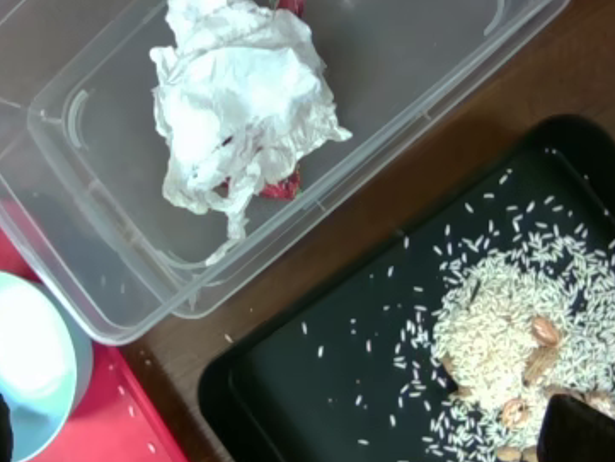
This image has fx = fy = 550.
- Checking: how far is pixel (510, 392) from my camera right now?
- 33.7 centimeters
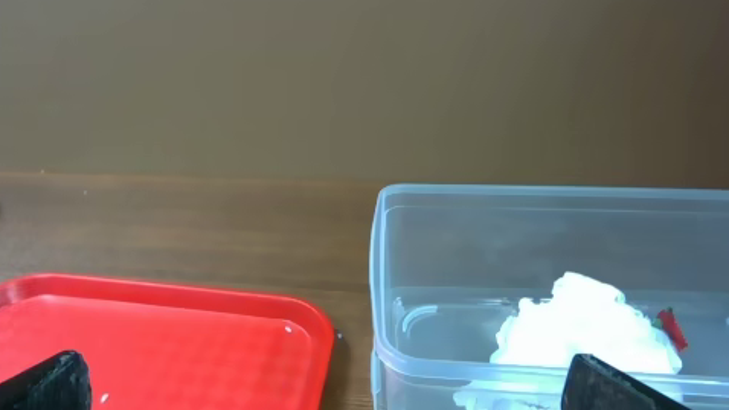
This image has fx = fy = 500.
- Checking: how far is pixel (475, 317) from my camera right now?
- 39.3 centimeters
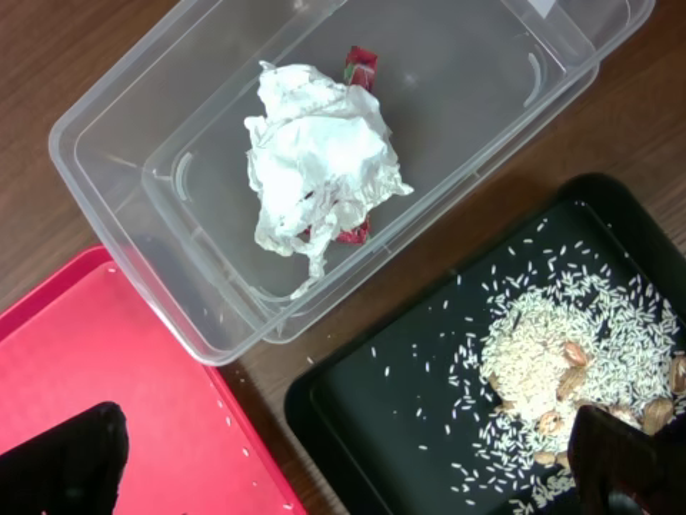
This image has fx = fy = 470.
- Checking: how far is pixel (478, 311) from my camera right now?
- 33.8 centimeters
